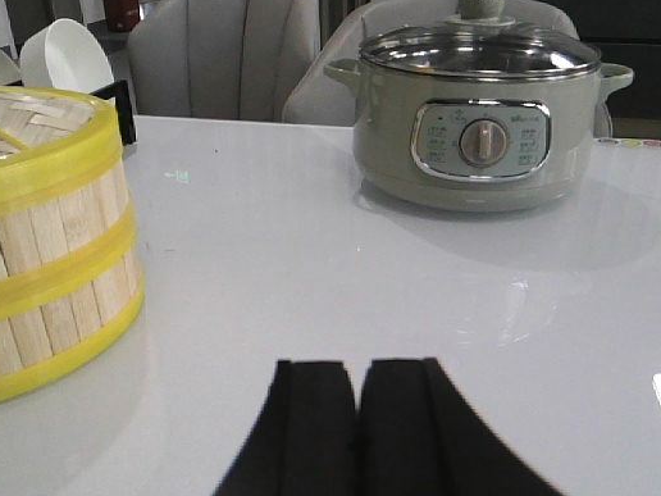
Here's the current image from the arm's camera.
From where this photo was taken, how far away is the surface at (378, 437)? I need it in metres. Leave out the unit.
0.096
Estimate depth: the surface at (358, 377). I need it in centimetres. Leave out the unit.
39.7
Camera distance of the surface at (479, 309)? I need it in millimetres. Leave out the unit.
466
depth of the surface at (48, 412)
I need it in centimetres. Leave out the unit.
37.9
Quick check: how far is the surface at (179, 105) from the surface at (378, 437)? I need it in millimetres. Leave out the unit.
1586
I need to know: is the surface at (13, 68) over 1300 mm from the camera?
No.
